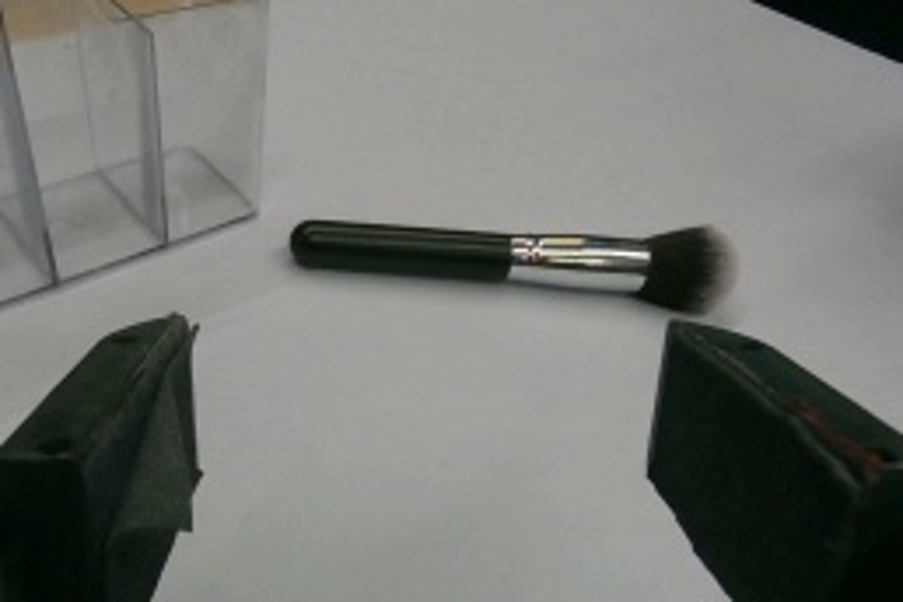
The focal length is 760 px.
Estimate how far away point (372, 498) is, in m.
0.212
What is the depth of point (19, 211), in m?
0.227
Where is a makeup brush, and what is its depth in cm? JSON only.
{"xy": [673, 267], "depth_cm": 27.5}
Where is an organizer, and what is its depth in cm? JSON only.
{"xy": [33, 47], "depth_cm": 20.0}
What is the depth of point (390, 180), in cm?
33.0
